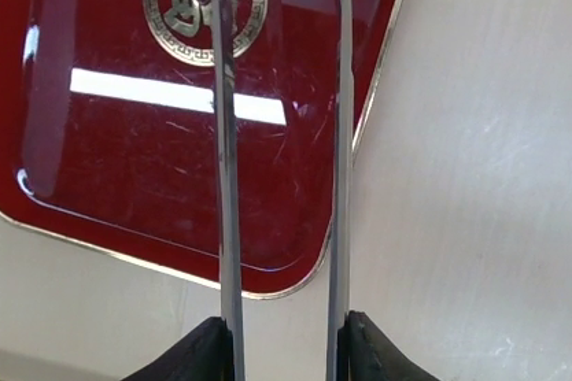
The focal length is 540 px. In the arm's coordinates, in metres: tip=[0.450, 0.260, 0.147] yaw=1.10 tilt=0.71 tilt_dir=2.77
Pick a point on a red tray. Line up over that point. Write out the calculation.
Red tray: at (93, 145)
Going straight down, the gripper lands at: (314, 266)
Error right in the picture ≈ -0.105 m
Error up in the picture ≈ 0.056 m
Picture right, in the arm's axes = (cos(yaw), sin(yaw)) = (cos(1.10), sin(1.10)) = (0.454, 0.891)
Picture up, in the arm's axes = (-sin(yaw), cos(yaw)) = (-0.891, 0.454)
Move = error right × picture right + error up × picture up = -0.105 × (0.454, 0.891) + 0.056 × (-0.891, 0.454) = (-0.098, -0.068) m
Target = tip + move = (0.450, 0.260) + (-0.098, -0.068) = (0.352, 0.192) m
Distance to move = √((-0.098)² + (-0.068)²) = 0.119 m
Lined up already (within 0.02 m)? 0.119 ≥ 0.02, so no
